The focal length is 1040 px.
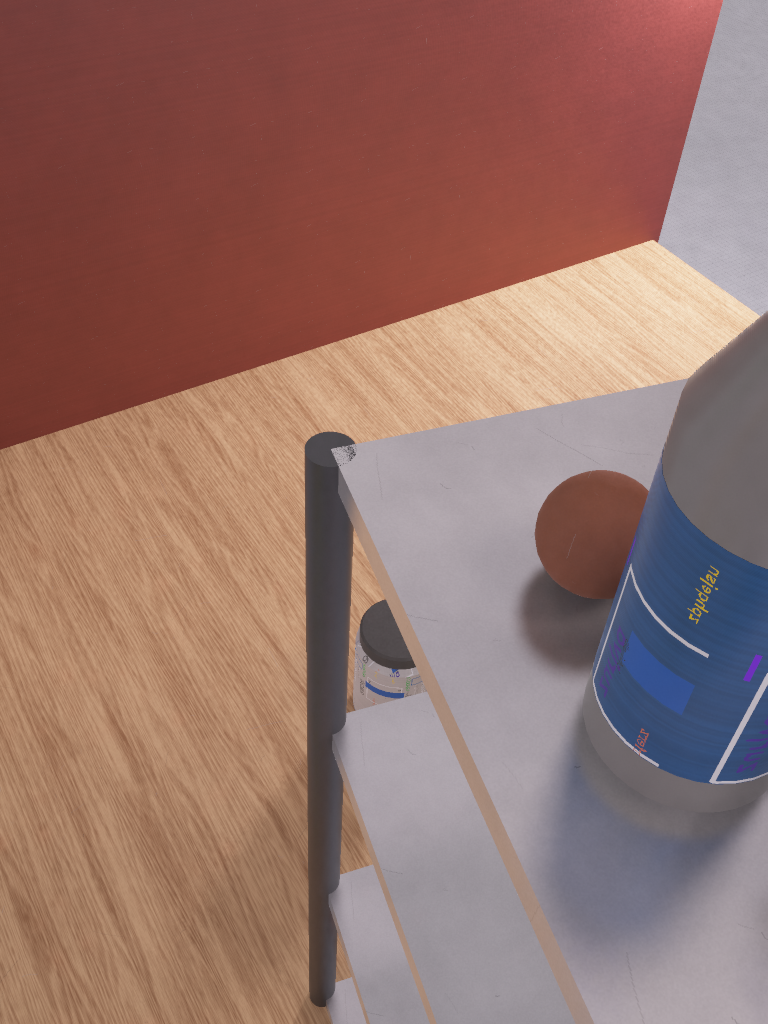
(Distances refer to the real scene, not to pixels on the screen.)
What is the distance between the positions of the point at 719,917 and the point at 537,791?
0.054 meters

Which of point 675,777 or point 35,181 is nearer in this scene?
point 675,777

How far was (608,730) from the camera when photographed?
0.917 feet

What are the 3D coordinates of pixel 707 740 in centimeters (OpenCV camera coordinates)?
(7.9, 5.6, 25.4)

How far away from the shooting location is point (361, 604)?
3.313ft

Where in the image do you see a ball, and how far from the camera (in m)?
(589, 531), 0.302 m

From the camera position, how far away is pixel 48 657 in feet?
3.112

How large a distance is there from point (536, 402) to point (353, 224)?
0.980 feet

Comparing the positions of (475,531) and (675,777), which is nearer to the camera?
(675,777)

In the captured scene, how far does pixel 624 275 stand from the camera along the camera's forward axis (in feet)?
4.728

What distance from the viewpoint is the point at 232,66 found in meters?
0.994

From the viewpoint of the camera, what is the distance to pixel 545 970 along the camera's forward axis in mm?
418

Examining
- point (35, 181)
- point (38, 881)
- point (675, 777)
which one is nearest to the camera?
point (675, 777)

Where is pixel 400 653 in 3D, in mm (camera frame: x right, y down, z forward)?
(13, 114, 835)

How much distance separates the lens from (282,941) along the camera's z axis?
2.558ft

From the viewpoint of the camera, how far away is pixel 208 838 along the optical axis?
2.736ft

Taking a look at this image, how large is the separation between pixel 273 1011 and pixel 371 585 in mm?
407

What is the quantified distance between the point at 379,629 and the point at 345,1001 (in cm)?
27.7
